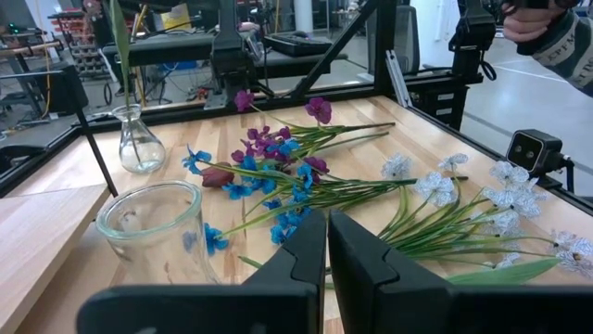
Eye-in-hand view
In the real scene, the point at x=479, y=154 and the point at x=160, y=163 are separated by 21.9 inches, point to point.
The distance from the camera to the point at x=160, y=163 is 21.2 inches.
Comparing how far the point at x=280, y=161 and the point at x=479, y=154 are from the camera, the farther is the point at x=479, y=154.
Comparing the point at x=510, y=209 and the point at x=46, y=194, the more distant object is the point at x=46, y=194.
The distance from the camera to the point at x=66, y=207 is 14.2 inches.
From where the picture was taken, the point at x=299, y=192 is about 14.5 inches away.
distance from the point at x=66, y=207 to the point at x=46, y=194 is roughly 2.4 inches
